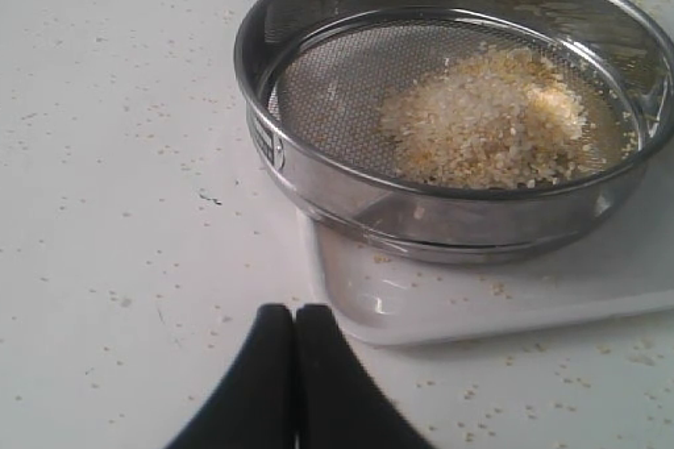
Prompt: Shift needed to aim at the sieve at (x=348, y=30), excluding any forward motion in millimetres?
Response: 37 mm right, 18 mm up

Prompt: On which side, left or right, of the fingers is the white tray at (x=641, y=264)?
Response: right

Prompt: What's the along-axis gap between the gripper tips and the white tray at (x=641, y=264) in millimetres?
Response: 152 mm

Prompt: fingertips to the sieve at (x=348, y=30), forward component along the gripper's axis only in millimetres?
Response: 300 mm

